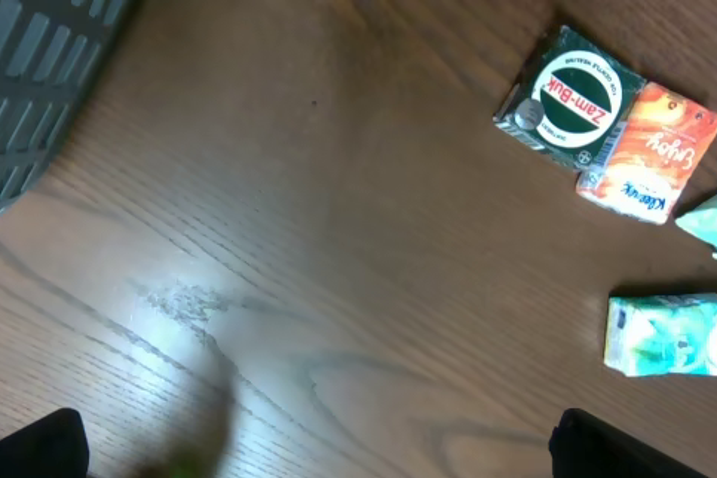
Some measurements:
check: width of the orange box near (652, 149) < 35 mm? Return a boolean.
False

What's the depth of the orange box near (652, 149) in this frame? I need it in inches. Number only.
11.4

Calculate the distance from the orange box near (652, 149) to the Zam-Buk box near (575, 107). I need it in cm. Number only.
5.4

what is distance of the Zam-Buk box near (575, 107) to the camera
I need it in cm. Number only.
28.9

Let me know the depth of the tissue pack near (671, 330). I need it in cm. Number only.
31.8

